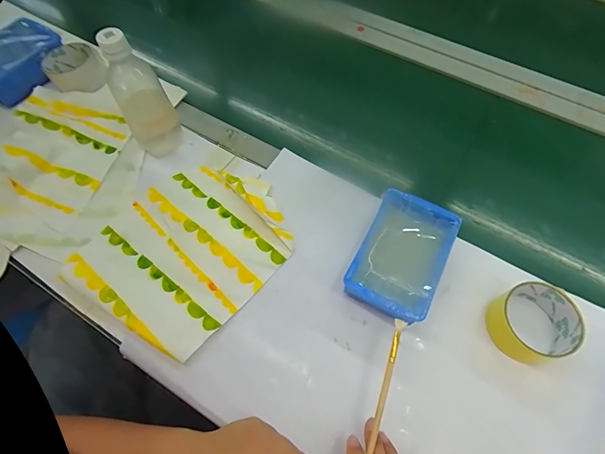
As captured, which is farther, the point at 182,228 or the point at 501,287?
the point at 182,228

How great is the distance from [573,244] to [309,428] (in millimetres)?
636

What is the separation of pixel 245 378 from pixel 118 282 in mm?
203

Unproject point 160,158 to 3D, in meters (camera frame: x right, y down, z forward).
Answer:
(-0.219, -0.105, 0.543)

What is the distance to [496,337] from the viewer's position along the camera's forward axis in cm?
41.9

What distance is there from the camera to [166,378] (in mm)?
397

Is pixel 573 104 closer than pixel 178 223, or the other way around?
pixel 178 223

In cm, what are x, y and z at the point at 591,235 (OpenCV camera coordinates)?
(55.5, 1.6, 67.7)

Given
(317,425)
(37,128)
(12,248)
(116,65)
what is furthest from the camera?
(37,128)

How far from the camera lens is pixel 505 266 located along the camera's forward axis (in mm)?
431

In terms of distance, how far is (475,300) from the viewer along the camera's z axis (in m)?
0.434

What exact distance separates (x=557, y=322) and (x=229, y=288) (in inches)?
15.46

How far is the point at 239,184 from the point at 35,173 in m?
0.299

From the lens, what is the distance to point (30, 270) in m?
0.452

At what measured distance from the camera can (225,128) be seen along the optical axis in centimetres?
56.0

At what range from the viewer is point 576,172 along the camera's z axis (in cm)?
62.6

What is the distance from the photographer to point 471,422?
1.252 ft

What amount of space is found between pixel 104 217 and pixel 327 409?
385 millimetres

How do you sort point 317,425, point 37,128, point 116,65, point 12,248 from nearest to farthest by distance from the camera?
point 317,425
point 116,65
point 12,248
point 37,128

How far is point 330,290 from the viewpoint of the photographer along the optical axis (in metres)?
0.440

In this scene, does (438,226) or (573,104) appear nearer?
(438,226)

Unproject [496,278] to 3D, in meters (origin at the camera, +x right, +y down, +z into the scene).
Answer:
(0.237, 0.063, 0.432)

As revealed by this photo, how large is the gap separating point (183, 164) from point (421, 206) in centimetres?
34.7
